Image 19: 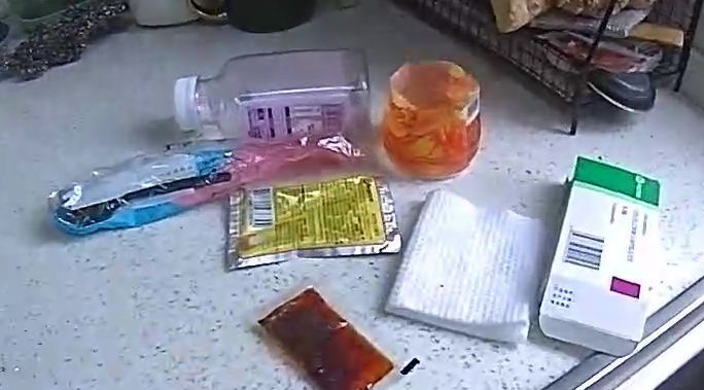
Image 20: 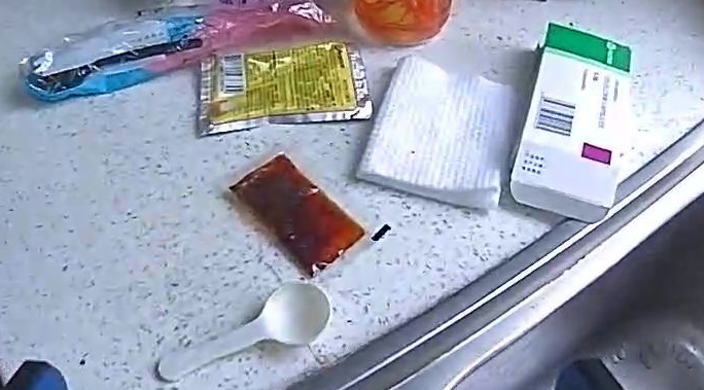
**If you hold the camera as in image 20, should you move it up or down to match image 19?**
up

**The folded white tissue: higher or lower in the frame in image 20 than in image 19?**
higher

